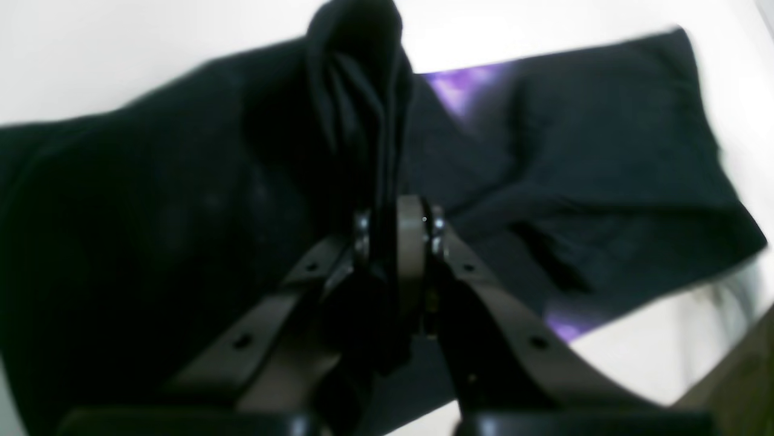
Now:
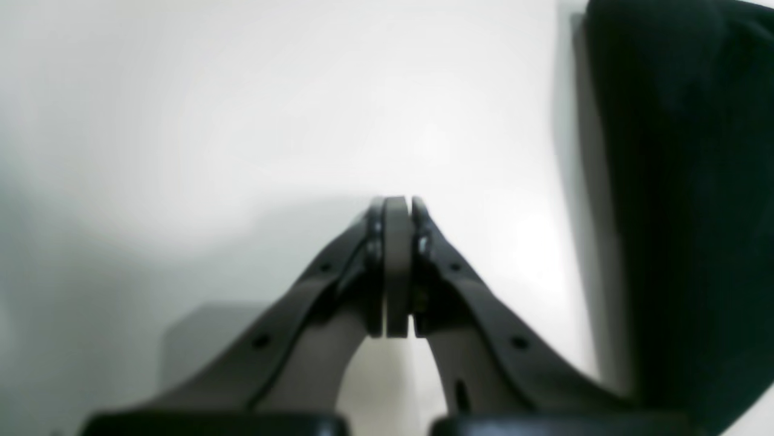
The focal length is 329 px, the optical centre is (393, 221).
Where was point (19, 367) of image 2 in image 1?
out of view
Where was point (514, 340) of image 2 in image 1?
on the gripper
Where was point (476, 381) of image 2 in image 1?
on the gripper
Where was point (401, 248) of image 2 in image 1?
moved
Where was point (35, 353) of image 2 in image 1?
out of view
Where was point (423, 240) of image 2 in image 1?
on the gripper
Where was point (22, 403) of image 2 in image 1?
out of view
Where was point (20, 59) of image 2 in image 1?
out of view
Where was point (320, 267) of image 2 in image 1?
on the gripper
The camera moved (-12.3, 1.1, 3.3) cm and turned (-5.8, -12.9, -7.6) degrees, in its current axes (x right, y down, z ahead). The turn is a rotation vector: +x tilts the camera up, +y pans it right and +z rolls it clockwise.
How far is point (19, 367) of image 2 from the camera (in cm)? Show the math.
Match in image 1: out of view, so can't triangulate
Depth: about 11.8 cm
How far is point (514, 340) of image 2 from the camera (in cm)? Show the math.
Match in image 1: it moves with the camera, so can't triangulate
Depth: about 6.4 cm
